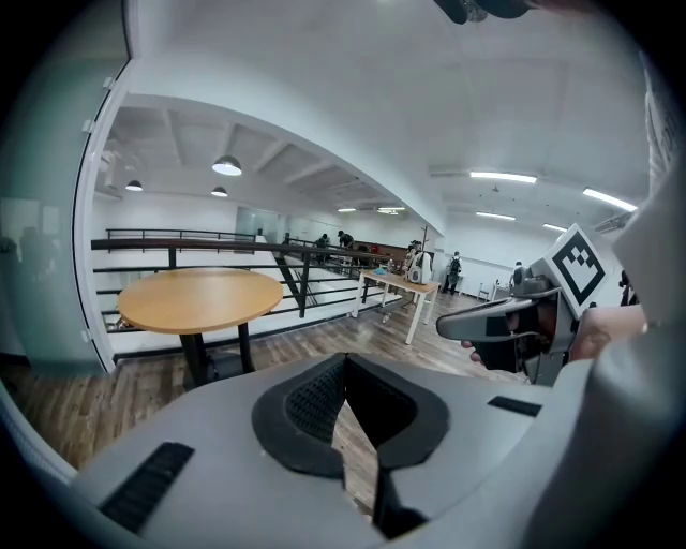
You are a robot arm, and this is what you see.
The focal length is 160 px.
Find out if the surface at (287, 154) is farther than 2 m from the camera
True or false?
true

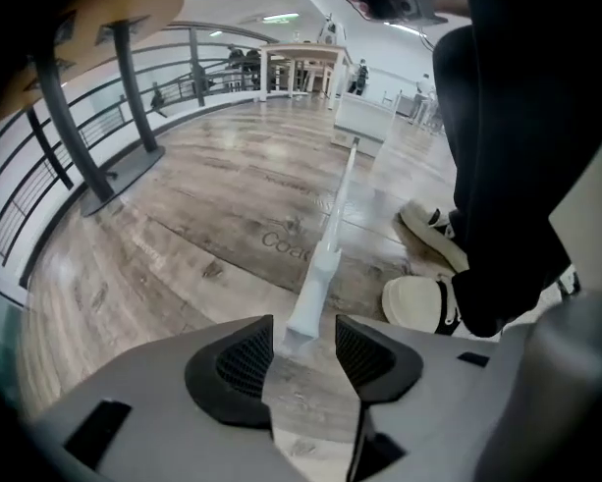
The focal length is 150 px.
Find out if the surface at (404, 302) is farther than 0.3 m from the camera
True or false?
false

